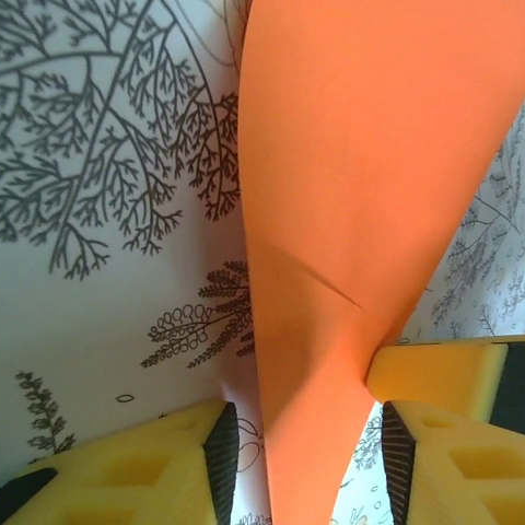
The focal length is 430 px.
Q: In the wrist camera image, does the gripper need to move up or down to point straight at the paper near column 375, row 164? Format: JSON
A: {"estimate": "up"}
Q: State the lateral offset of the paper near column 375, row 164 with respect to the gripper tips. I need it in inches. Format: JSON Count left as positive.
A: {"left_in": -0.7}
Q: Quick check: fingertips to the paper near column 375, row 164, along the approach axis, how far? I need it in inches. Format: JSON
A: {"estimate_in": 1.6}
